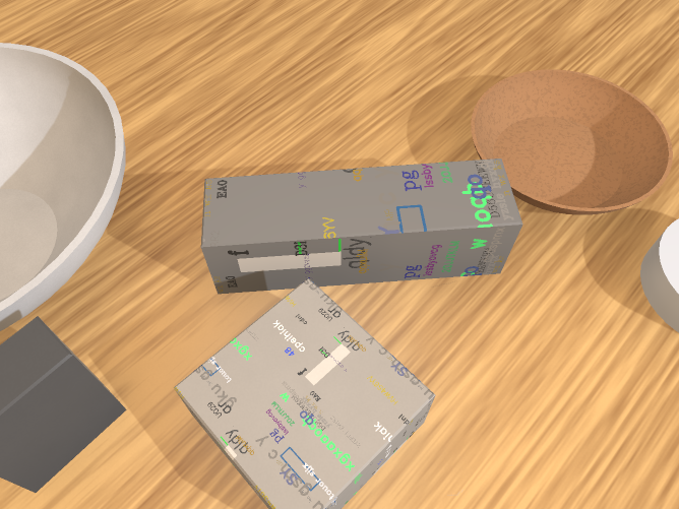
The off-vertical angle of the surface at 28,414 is 0°.
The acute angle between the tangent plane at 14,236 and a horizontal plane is 0°.
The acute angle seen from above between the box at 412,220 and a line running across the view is 5°.
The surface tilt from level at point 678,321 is 90°.
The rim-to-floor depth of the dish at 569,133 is 0.02 metres.
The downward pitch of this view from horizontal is 57°.
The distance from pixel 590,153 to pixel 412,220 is 0.13 metres.
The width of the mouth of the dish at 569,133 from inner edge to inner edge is 0.09 metres.
